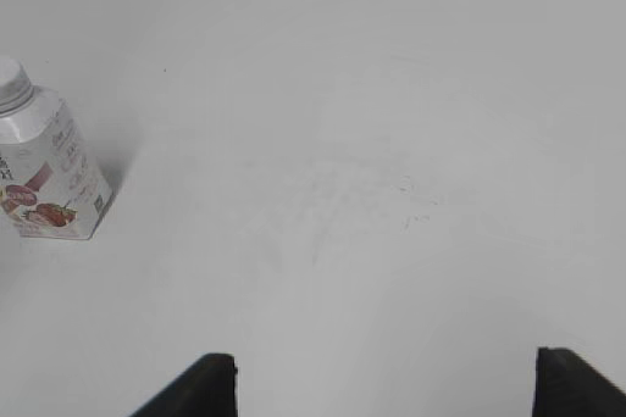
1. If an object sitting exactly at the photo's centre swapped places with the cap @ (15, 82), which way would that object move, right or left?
left
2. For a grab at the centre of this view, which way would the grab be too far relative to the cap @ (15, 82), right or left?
right
